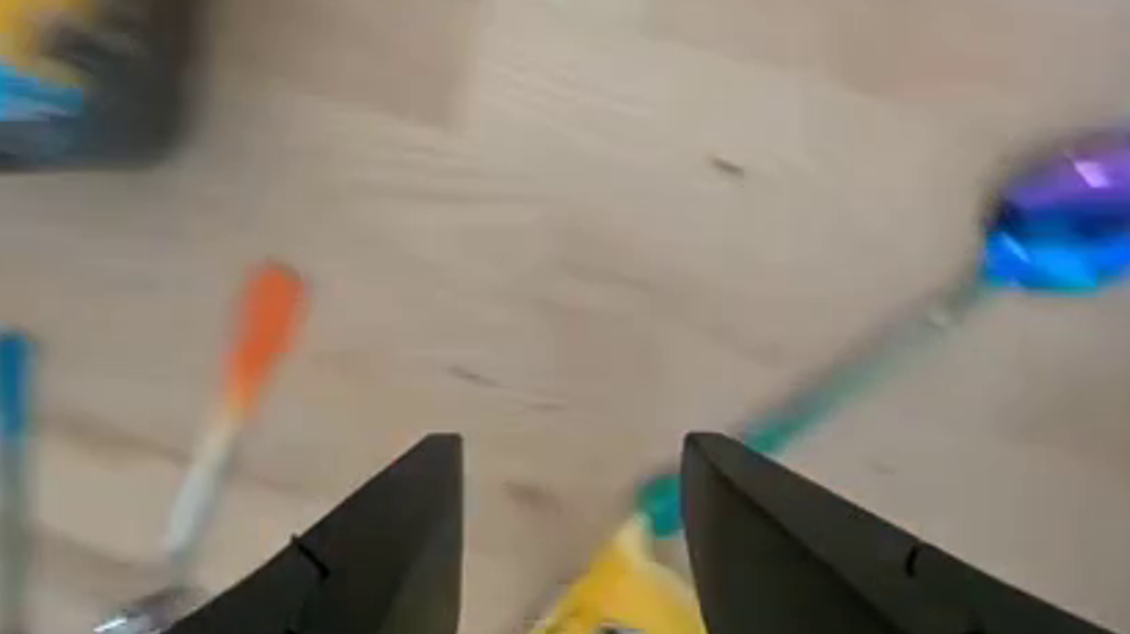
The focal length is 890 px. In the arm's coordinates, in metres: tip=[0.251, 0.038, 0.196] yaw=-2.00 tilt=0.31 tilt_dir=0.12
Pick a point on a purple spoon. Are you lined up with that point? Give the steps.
Purple spoon: at (1090, 205)
Spot straight below the gripper: (614, 315)
Gap right in the image: about 0.145 m
Gap up in the image: about 0.038 m
Image right, in the arm's axes = (cos(yaw), sin(yaw)) = (cos(-2.00), sin(-2.00)) = (-0.416, -0.909)
Image up, in the arm's axes = (-sin(yaw), cos(yaw)) = (0.909, -0.416)
Move = gap right * image right + gap up * image up = 0.145 * (-0.416, -0.909) + 0.038 * (0.909, -0.416) = (-0.026, -0.148) m
Goal = tip + move = (0.251, 0.038) + (-0.026, -0.148) = (0.225, -0.110) m
Length of the move = sqrt((-0.026)^2 + (-0.148)^2) = 0.150 m
Lined up (within 0.02 m)? 0.150 >= 0.02, so no
